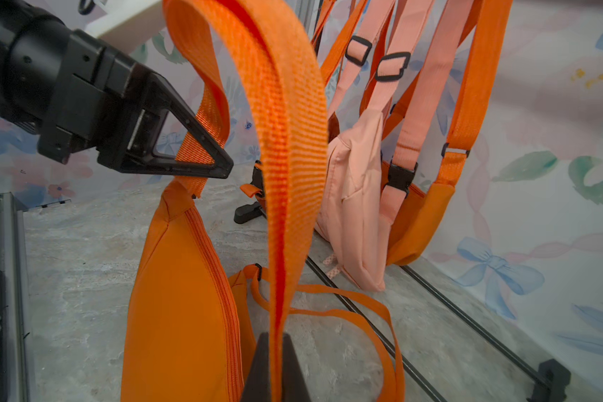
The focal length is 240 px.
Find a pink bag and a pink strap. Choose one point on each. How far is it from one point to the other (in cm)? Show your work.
Pink bag: at (357, 214), depth ~ 32.0 cm
Pink strap: at (438, 63), depth ~ 32.6 cm
Offset across the image ~ 22.2 cm
Depth offset = 32.6 - 32.0 = 0.6 cm
Straight-line distance = sqrt(offset across the image**2 + depth offset**2) = sqrt(22.2**2 + 0.6**2) = 22.2 cm
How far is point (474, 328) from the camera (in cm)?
45.9
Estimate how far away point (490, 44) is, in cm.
26.9
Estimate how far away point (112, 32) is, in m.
0.137
